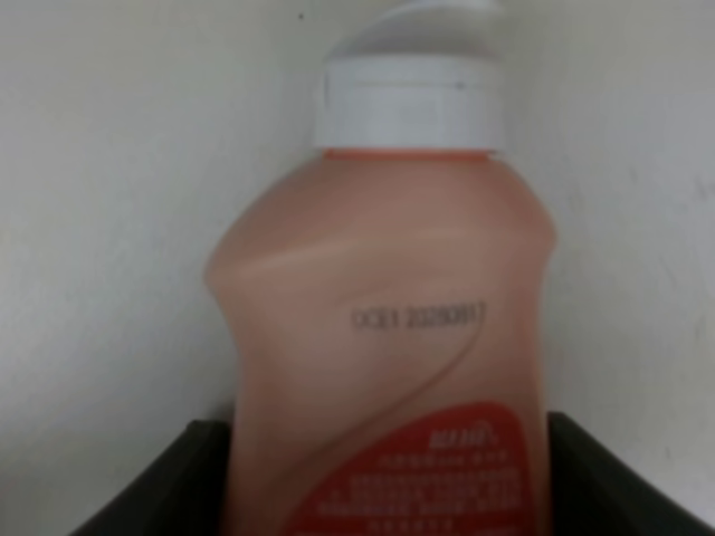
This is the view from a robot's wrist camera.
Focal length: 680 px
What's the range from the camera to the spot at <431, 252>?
About 8.3 cm.
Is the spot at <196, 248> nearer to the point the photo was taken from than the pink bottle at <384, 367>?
No.
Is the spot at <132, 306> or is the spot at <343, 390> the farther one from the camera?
Looks like the spot at <132, 306>.
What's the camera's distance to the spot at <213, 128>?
That's 10.9 cm.
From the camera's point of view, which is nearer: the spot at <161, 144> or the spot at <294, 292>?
The spot at <294, 292> is closer.
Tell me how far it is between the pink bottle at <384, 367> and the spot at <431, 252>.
Roughly 1.6 cm.
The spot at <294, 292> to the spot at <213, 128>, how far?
About 3.7 cm, straight-line.
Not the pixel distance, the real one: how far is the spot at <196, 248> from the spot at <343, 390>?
I get 4.0 cm.
